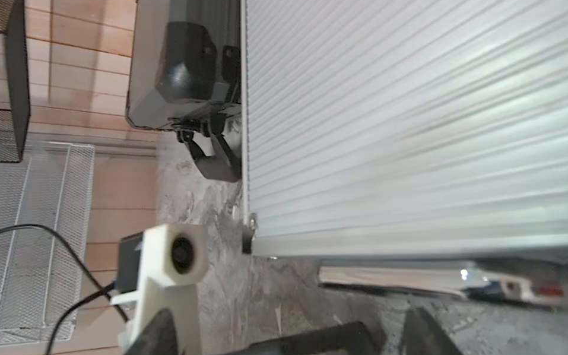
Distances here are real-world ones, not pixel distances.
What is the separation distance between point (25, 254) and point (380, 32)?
83.1 centimetres

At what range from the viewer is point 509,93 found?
0.277 feet

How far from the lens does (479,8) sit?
0.295 ft

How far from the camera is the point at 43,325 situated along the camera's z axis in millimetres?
743

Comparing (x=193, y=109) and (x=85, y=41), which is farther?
(x=85, y=41)

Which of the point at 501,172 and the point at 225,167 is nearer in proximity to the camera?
the point at 501,172

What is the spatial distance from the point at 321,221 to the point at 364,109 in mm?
44

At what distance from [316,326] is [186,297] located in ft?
0.295

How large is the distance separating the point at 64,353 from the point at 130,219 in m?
0.246

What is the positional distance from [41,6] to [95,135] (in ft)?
1.050

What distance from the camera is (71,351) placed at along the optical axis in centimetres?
81.0

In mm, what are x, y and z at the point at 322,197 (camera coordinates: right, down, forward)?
(15, 6, 154)

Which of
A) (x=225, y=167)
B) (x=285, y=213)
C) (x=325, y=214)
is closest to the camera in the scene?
(x=325, y=214)

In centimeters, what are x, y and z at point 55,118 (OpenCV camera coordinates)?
(-49.3, -12.5, 87.2)

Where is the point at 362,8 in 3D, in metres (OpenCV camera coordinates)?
(0.027, -0.055, 0.130)

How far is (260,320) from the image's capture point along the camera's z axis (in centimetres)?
37.2

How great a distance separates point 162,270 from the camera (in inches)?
9.30

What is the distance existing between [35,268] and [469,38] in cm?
85.0

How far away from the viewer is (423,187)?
0.357 ft

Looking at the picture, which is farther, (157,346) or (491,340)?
(491,340)

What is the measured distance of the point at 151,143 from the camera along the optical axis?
962 mm

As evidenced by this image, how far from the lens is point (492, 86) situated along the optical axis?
0.289 feet

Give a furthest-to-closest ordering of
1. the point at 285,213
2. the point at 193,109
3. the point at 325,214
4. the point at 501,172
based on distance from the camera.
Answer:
the point at 193,109, the point at 285,213, the point at 325,214, the point at 501,172
